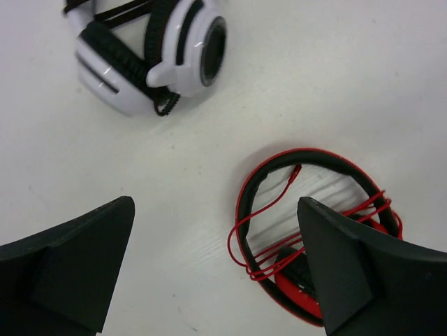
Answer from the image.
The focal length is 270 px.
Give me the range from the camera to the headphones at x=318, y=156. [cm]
Estimated at 29 cm.
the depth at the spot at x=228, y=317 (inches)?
Roughly 14 in.
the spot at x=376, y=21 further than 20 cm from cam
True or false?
true
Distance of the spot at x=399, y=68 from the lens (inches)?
Looks like 12 in.
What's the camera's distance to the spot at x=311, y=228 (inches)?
5 in.
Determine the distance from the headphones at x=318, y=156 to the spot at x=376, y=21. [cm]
Estimated: 17 cm.
